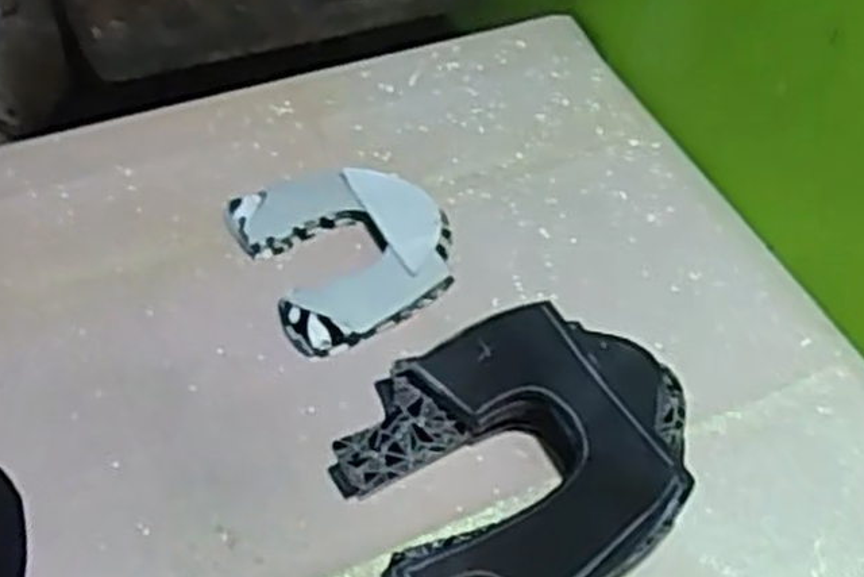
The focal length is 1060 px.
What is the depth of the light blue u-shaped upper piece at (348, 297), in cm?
79.5
